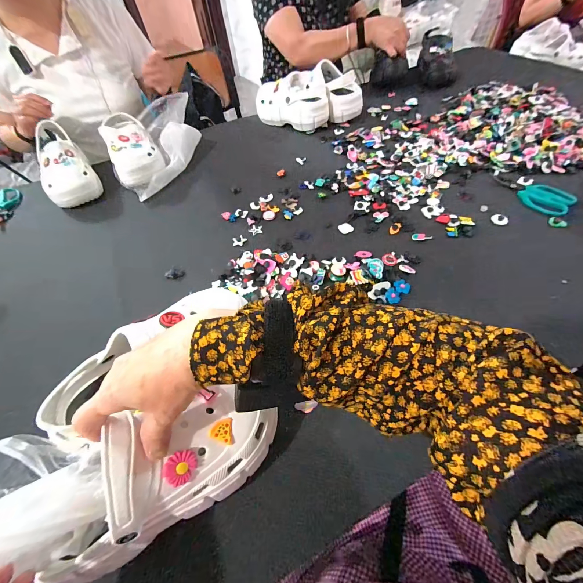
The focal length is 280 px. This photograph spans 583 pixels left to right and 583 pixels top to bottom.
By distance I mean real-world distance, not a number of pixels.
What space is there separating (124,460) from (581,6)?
2.712 m

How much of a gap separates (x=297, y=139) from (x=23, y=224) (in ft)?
2.300

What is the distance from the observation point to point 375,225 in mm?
550

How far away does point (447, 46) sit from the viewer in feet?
3.056

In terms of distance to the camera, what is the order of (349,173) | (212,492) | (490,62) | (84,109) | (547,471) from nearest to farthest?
(547,471), (212,492), (349,173), (84,109), (490,62)

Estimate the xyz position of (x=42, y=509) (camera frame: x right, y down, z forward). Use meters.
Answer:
(-0.205, 0.179, 0.231)

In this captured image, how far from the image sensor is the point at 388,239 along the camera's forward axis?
529 millimetres

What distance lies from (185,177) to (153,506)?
27.11 inches

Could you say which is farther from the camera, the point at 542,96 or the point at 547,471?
the point at 542,96

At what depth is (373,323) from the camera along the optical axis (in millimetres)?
207

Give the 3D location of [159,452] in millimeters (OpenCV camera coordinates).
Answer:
(-114, 139, 243)

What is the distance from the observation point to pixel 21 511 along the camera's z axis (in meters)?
0.226

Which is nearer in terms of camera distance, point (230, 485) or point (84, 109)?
point (230, 485)

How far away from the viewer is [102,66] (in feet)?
2.590

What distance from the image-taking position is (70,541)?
23.2cm

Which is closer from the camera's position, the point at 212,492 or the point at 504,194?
the point at 212,492

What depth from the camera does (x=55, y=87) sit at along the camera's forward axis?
78.3 centimetres

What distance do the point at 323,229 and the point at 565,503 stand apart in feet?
1.607

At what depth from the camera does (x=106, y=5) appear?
0.751 metres

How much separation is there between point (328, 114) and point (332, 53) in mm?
306

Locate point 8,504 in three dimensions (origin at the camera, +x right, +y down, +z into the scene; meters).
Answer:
(-0.228, 0.171, 0.227)

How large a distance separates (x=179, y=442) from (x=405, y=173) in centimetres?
65.9

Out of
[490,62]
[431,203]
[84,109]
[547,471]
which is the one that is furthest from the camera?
[490,62]
